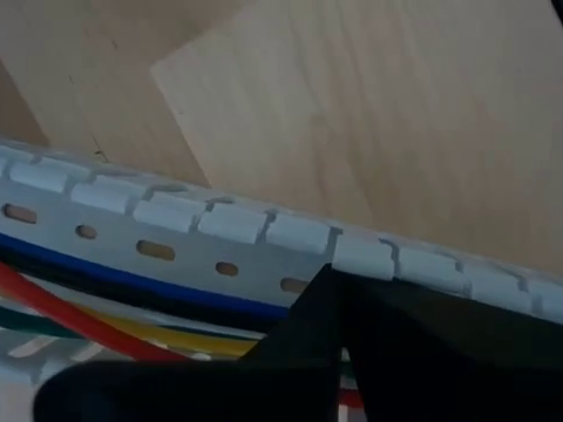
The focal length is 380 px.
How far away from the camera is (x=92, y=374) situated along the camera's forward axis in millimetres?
35

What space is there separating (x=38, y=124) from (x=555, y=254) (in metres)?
0.177

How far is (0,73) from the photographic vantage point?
13.6cm

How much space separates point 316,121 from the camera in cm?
12.2

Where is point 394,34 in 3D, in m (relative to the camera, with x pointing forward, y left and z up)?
(0.116, -0.035, 0.055)

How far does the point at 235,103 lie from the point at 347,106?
0.036 metres

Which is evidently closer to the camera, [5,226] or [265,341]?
[265,341]

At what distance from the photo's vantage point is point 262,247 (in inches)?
3.84

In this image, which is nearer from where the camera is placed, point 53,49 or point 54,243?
point 54,243

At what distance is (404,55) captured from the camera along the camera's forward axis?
0.379 feet

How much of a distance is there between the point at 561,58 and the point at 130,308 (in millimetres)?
147

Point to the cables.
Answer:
[72,311]

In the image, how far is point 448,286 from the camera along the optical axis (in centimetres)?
8.7

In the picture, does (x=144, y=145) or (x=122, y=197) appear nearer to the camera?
(x=122, y=197)

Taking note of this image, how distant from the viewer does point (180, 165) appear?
0.130m

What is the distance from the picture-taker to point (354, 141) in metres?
0.120

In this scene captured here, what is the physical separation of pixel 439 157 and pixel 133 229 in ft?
0.302

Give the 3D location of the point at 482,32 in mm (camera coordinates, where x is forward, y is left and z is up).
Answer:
(111, -62, 55)
